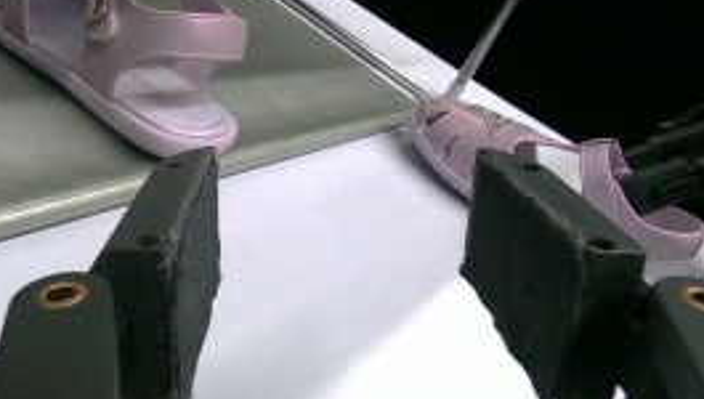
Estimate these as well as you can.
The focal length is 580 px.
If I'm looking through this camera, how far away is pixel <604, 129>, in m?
~1.191 m
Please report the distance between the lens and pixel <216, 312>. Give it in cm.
~20.1 cm
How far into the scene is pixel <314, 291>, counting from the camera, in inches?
~9.1 in
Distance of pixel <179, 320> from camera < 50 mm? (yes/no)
no
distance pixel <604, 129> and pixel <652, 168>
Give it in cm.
~92.4 cm
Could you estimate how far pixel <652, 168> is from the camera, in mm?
~338 mm
